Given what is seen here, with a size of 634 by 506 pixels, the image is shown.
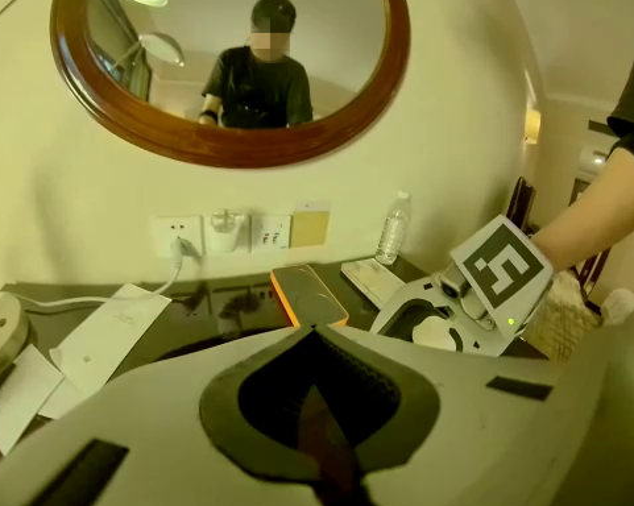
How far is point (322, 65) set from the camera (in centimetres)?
30.1

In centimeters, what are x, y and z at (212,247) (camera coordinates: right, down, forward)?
(-19.0, -0.7, 34.1)

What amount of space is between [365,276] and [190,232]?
41.0 cm

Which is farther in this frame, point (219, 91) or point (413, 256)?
point (413, 256)

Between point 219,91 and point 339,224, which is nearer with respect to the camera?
point 219,91

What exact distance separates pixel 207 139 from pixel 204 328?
0.319 meters

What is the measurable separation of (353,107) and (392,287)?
0.430m

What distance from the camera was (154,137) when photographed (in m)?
0.230

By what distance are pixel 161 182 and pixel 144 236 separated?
0.114 m

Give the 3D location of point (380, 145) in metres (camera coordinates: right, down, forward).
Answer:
(0.173, -0.284, 0.472)

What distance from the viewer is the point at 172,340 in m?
0.264

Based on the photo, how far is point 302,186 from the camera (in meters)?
0.427

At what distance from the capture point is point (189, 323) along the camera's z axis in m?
0.301

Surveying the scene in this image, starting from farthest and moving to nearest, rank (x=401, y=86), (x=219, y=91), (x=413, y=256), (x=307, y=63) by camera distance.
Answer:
(x=413, y=256) → (x=401, y=86) → (x=307, y=63) → (x=219, y=91)

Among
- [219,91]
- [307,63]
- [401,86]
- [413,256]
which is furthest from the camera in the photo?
[413,256]

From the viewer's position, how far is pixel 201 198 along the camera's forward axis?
33.8 cm

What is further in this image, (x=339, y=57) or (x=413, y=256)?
(x=413, y=256)

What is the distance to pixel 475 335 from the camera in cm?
15.6

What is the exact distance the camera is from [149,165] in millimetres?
266

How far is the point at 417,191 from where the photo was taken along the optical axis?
63.1 cm

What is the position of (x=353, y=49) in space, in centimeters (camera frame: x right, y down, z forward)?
(8.8, -45.2, 30.7)

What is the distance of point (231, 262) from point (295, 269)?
14.9 cm

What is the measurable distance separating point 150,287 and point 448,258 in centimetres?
132.3
